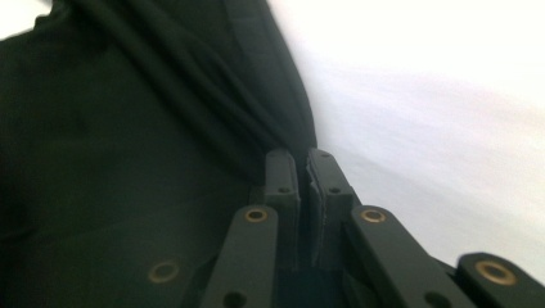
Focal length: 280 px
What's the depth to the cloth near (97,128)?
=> Its depth is about 6.7 inches.
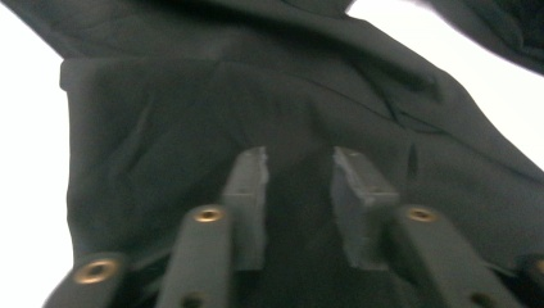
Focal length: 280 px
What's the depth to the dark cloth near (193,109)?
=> Its depth is about 4.2 inches.
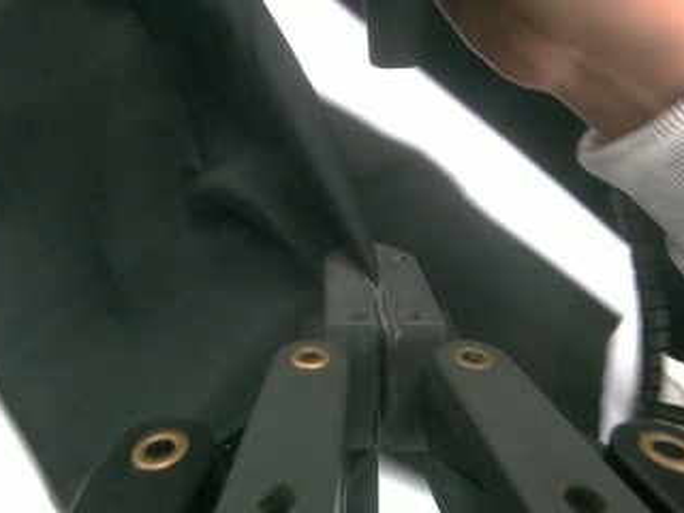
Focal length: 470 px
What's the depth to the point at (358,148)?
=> Its depth is about 11.8 inches.
